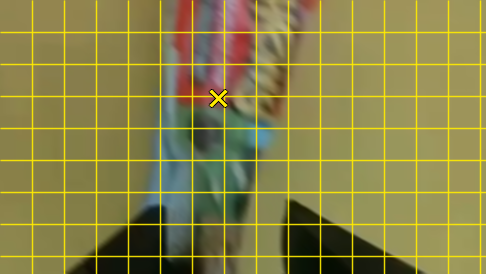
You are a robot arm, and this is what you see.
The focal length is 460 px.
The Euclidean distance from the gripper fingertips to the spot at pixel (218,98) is 3.5 centimeters.
